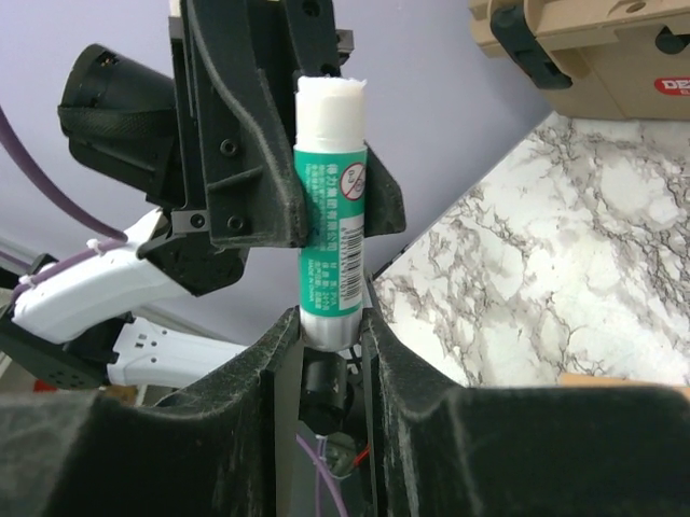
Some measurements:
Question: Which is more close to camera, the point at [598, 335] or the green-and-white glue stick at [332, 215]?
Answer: the green-and-white glue stick at [332, 215]

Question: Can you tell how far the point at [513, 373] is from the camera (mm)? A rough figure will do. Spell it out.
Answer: four hundred forty-eight millimetres

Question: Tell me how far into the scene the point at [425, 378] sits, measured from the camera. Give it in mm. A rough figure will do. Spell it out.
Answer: eighty-three millimetres

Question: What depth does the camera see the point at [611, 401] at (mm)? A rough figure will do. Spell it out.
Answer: thirty-three millimetres

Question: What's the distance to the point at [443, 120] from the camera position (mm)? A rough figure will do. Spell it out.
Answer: six hundred thirty-eight millimetres

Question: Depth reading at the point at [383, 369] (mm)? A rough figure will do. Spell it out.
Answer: eighty-nine millimetres

